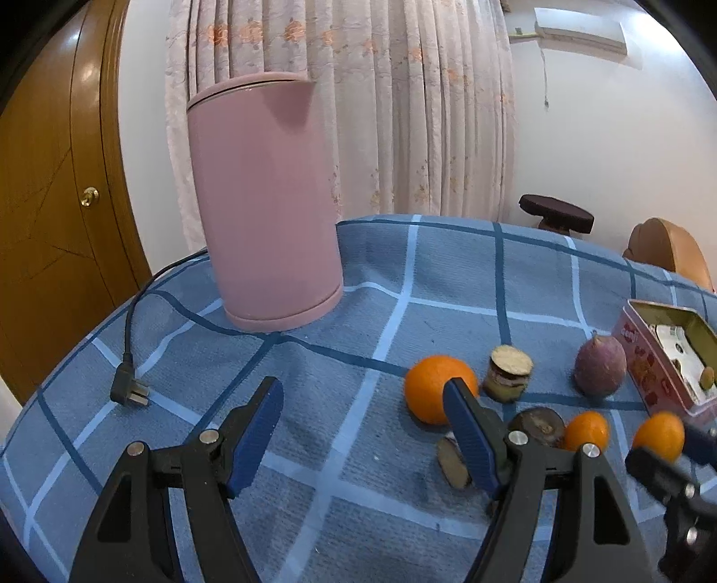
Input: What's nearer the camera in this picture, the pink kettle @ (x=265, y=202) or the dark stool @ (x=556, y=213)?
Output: The pink kettle is closest.
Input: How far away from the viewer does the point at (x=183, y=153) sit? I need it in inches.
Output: I'd say 21.9 in.
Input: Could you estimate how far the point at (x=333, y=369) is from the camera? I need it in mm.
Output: It's 204 mm away.
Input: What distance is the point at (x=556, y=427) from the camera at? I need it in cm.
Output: That's 12.3 cm.
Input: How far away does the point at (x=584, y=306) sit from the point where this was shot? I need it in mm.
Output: That's 244 mm.
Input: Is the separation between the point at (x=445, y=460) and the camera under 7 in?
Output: yes
